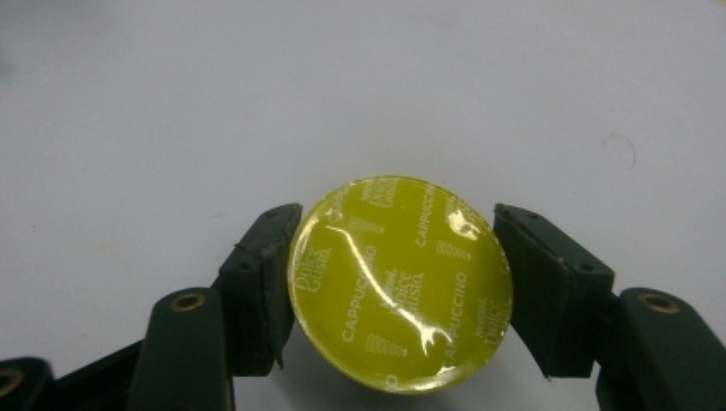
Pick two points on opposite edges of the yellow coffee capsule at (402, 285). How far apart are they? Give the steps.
Physical span ≈ 4.3 cm
Opposite edges: (288, 285), (511, 285)
Span in the image = 511 − 288 = 223 px
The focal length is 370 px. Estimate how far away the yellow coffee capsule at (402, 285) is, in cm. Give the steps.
Depth = focal length × physical span / span in the image = 370 × 4.3 / 223 = 7.1 cm
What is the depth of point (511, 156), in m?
0.158
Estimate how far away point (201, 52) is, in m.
0.176
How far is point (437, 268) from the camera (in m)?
0.073
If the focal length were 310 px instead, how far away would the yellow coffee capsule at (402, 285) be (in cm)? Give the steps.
Depth = focal length × physical span / span in the image = 310 × 4.3 / 223 = 6.0 cm
